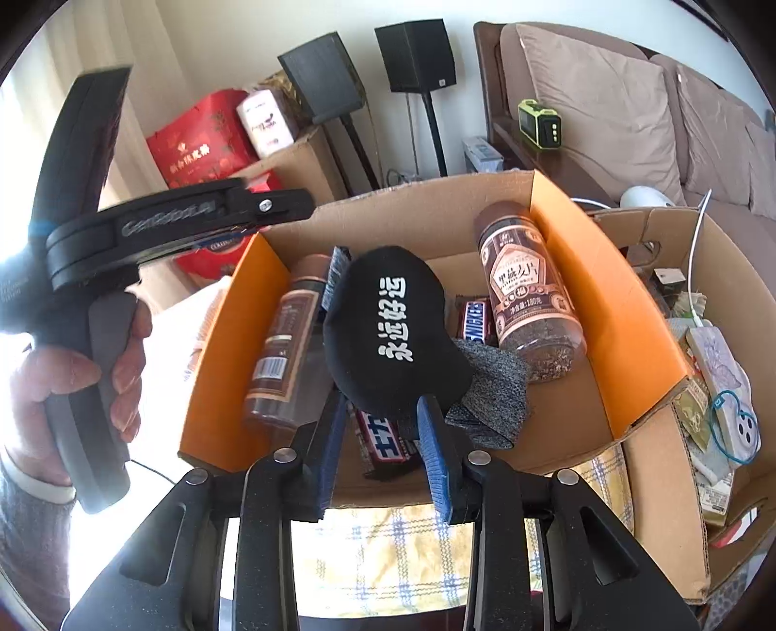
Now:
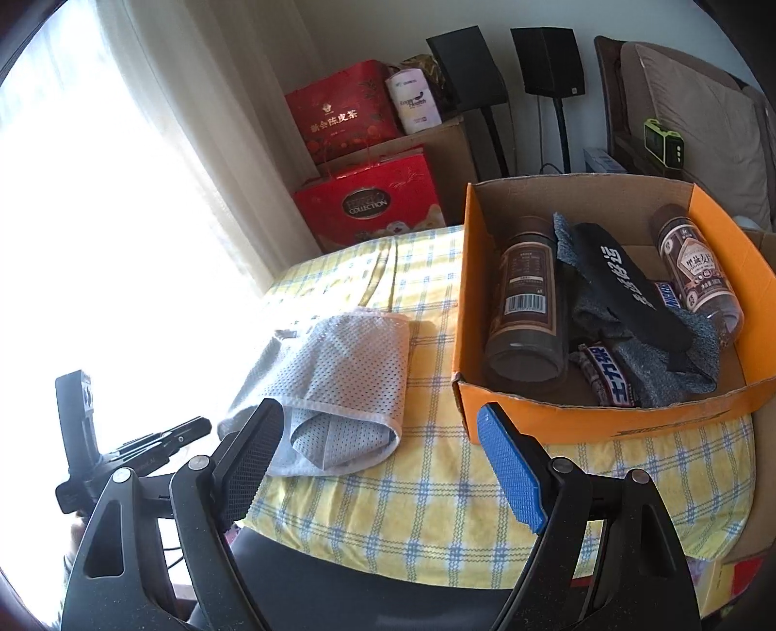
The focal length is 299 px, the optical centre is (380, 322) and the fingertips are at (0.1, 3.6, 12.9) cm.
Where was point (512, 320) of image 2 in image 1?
[252, 387]
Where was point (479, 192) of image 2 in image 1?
[269, 237]
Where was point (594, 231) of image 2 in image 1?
[380, 261]
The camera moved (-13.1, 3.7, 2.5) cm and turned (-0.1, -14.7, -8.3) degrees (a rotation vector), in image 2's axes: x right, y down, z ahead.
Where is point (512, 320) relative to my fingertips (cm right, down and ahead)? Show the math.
Match in image 1: (252, 387)
Lens distortion: too large to triangulate
Depth by eye: about 18.6 cm
Right of the camera: about 8.8 cm
Down from the camera: about -0.1 cm
Offset = (right, down, depth) - fingertips = (8.8, -0.1, 18.6) - (0.1, 3.6, 12.9) = (8.7, -3.7, 5.7) cm
Between the fingers? no
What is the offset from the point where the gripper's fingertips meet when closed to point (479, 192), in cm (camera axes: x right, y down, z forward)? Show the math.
Match in image 1: (269, 237)
Lens distortion: too large to triangulate
Depth by eye: about 28.5 cm
Right of the camera: about 10.6 cm
Down from the camera: about -13.9 cm
Offset = (right, down, depth) - fingertips = (10.6, -13.9, 28.5) - (0.1, 3.6, 12.9) = (10.5, -17.5, 15.6) cm
Between the fingers? no
